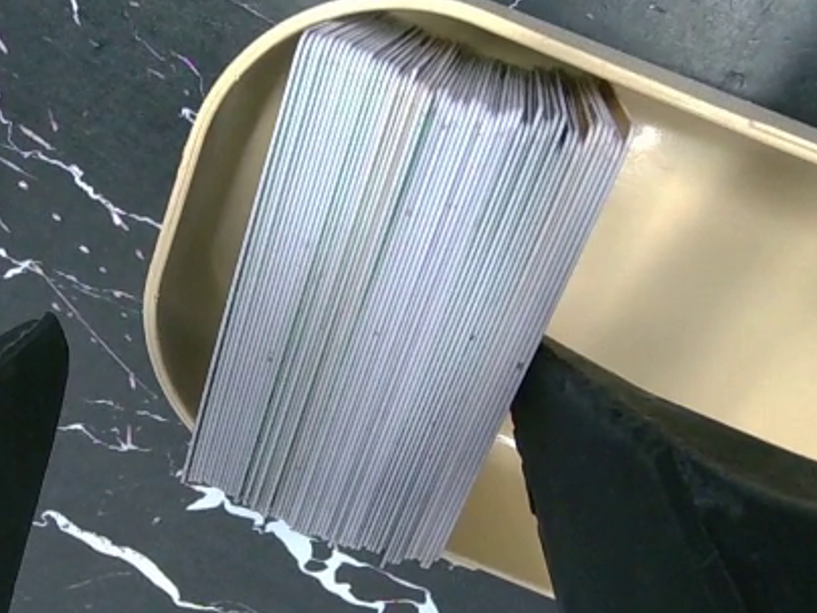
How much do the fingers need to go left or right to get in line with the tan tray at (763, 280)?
102 millimetres to the right.

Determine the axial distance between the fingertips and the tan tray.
Approx. 22 millimetres.

